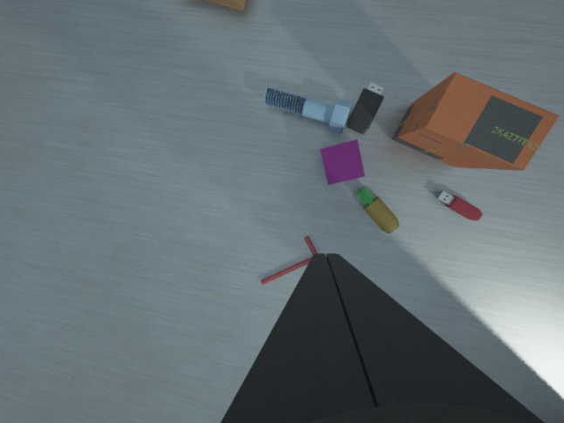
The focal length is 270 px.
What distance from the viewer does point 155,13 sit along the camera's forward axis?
0.885 ft

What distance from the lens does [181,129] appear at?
0.286 m

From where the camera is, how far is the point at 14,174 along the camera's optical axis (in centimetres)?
33.2

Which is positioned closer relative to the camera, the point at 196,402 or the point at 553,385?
the point at 553,385

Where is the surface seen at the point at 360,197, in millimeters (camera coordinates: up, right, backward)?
(13, 74, -258)

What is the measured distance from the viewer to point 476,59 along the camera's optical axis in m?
0.230

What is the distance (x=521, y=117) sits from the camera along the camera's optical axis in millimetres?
152

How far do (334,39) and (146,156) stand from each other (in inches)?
8.74

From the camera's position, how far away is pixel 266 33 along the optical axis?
0.837ft

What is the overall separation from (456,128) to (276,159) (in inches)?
6.24

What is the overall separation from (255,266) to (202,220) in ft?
0.250

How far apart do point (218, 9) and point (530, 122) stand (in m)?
0.266

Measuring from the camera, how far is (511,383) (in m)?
0.273

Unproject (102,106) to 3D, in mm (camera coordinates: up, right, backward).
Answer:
(113, -193, -297)

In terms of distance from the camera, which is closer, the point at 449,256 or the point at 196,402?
the point at 449,256

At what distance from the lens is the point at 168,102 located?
0.283 metres

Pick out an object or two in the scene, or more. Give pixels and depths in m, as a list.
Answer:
- box (474, 126): 0.157 m
- hex key (294, 266): 0.286 m
- plug (378, 211): 0.255 m
- bolt (310, 107): 0.241 m
- cube (342, 162): 0.233 m
